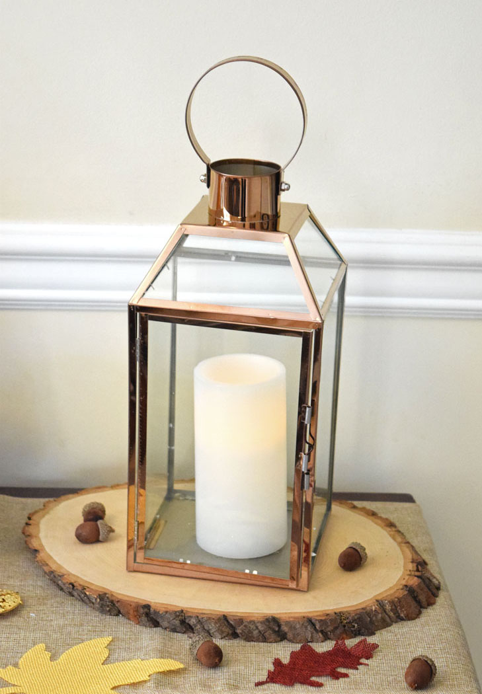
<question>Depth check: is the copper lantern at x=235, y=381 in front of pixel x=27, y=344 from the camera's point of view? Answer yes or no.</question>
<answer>yes</answer>
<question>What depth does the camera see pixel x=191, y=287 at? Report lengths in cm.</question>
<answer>84.1 cm</answer>
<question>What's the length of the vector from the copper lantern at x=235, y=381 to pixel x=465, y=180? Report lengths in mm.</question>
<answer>293 mm</answer>
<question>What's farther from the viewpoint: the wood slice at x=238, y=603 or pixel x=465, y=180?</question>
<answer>pixel x=465, y=180</answer>
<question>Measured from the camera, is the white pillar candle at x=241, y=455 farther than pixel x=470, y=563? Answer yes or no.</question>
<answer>no</answer>
